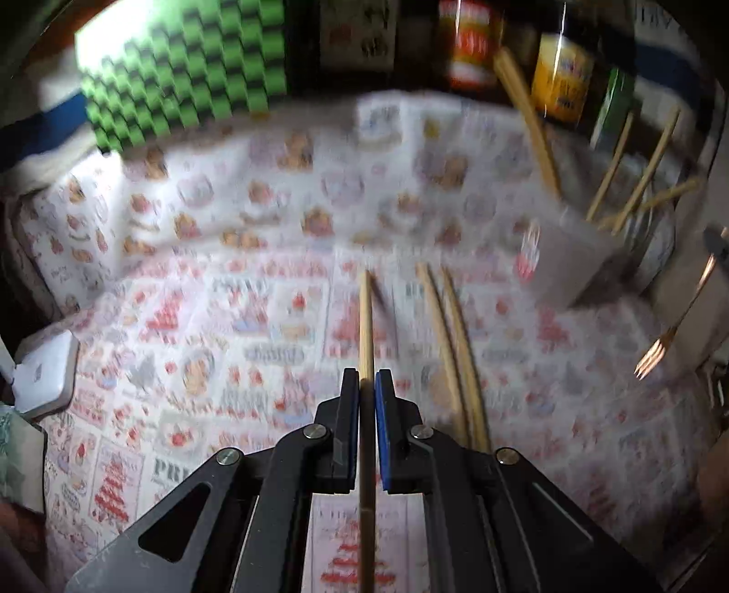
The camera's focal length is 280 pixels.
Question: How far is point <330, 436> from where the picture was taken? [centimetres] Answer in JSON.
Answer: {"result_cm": 7.6}

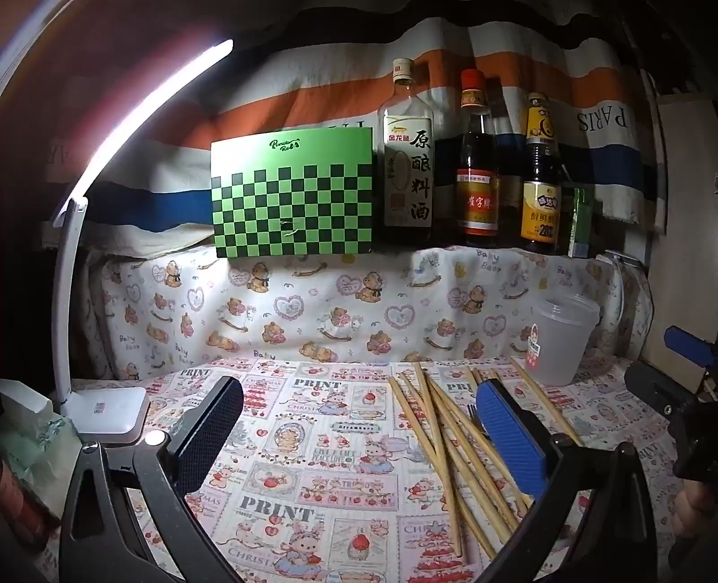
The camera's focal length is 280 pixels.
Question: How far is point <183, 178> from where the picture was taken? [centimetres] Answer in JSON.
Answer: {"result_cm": 29.0}

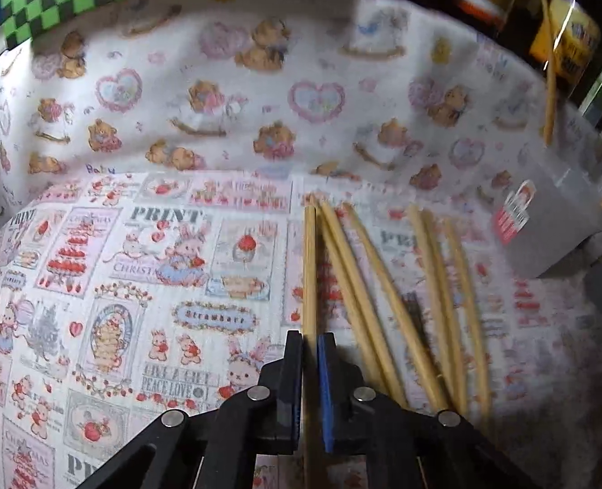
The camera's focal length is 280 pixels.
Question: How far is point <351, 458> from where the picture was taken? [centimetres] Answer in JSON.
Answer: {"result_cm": 9.8}

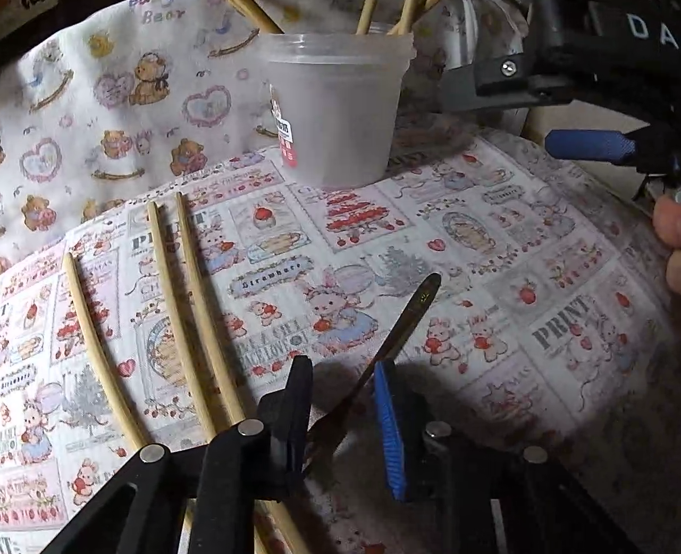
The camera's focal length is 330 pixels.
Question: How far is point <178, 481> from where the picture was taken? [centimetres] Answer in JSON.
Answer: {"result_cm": 6.1}

